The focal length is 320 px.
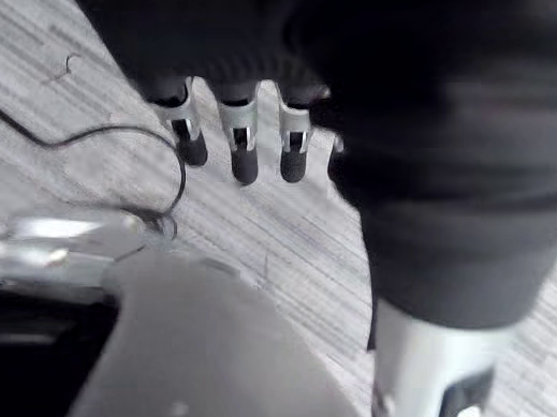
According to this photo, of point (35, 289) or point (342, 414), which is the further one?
point (35, 289)

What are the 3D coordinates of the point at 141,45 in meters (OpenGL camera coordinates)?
(-0.037, 0.044, -0.088)

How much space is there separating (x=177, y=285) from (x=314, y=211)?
0.450 m

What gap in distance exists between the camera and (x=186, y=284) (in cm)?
15.3

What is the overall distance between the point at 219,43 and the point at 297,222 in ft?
1.669

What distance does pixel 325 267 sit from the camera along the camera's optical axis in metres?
0.586

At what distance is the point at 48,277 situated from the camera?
0.519 ft

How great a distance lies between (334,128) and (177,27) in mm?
47

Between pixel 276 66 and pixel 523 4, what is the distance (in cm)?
5.3

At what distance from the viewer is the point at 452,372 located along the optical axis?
0.069 meters

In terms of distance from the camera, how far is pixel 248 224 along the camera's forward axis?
0.569 meters

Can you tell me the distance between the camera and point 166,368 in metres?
0.108

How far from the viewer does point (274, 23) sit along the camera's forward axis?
68mm

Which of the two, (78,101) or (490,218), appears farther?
(78,101)

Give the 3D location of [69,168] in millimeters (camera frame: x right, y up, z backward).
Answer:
(-340, 64, -531)

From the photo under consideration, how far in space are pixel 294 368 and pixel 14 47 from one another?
674 millimetres

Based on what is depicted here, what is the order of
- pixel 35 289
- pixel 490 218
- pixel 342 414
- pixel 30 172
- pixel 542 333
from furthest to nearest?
pixel 542 333 > pixel 30 172 > pixel 35 289 > pixel 342 414 > pixel 490 218

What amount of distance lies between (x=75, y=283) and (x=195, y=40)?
0.134 metres

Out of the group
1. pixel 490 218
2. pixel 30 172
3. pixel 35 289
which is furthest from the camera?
pixel 30 172

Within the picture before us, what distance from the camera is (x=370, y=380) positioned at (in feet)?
1.927

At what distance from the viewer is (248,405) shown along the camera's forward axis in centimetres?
10.1

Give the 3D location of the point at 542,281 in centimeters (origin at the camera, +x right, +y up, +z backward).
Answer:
(5.2, -1.4, -6.3)

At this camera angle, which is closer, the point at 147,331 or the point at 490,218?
the point at 490,218
